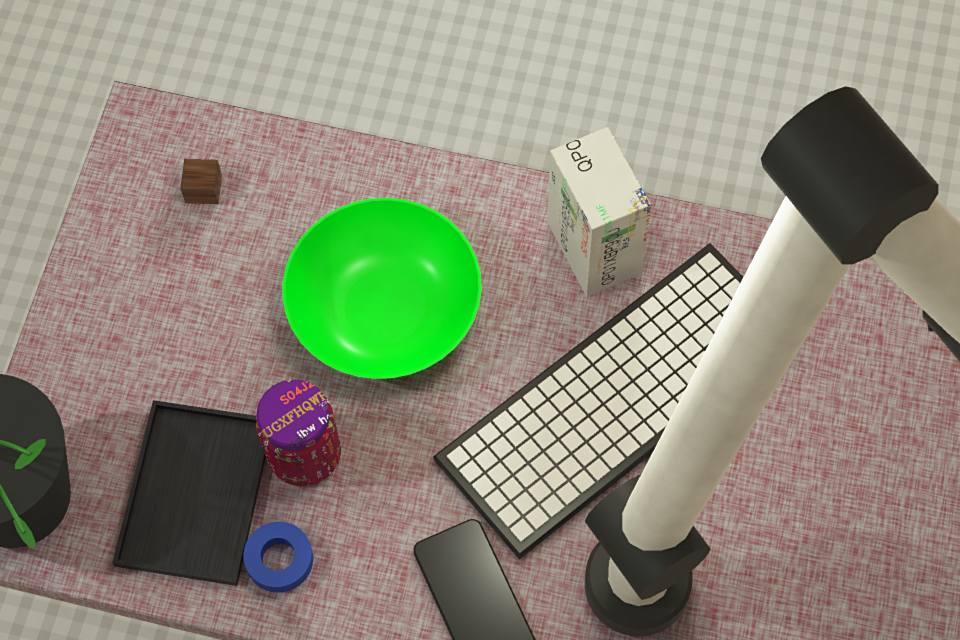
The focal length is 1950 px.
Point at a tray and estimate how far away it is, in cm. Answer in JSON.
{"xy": [192, 494], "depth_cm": 187.5}
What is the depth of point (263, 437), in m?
1.800
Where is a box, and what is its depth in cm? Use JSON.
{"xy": [597, 211], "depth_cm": 182.3}
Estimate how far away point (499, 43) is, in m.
2.791
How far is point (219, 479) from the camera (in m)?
1.880
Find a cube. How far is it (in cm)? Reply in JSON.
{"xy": [201, 181], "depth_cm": 197.6}
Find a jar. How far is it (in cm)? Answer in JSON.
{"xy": [298, 432], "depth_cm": 178.3}
